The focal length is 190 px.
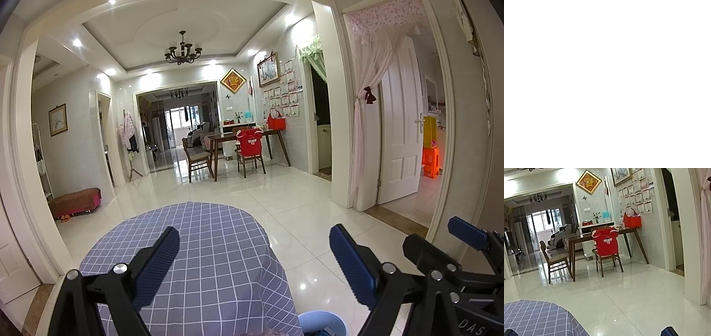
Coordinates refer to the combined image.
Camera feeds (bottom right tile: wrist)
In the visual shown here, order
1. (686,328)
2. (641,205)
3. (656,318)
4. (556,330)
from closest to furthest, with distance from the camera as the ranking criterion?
(556,330) → (686,328) → (656,318) → (641,205)

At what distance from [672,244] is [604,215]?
2294 millimetres

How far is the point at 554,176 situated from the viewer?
14.749 feet

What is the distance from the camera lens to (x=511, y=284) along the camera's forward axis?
381.8 cm

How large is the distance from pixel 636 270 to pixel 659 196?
1.35 m

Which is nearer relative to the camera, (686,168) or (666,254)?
(686,168)

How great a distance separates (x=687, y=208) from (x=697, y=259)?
48.3 cm

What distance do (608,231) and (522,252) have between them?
313.8 cm

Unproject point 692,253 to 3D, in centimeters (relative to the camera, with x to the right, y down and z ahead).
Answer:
(81.9, -0.3, 173.0)

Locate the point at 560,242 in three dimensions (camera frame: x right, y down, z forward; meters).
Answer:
(-1.281, -0.271, 5.125)

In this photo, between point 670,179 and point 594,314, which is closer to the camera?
point 594,314

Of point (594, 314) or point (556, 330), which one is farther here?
point (594, 314)

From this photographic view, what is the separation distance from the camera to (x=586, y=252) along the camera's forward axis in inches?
186.60

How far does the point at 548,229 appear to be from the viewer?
5.23m

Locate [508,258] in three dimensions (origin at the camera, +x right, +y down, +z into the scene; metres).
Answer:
(-2.575, 0.119, 4.541)

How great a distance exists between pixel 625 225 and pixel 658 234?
78.0cm

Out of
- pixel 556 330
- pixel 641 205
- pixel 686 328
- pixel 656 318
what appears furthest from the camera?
pixel 641 205

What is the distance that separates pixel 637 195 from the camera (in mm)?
3370

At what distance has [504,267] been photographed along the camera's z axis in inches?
166.89

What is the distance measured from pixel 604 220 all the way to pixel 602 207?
1.132 feet

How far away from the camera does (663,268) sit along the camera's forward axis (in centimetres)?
305.0

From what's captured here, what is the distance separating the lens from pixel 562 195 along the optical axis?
519.2 centimetres

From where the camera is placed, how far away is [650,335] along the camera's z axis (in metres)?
1.48
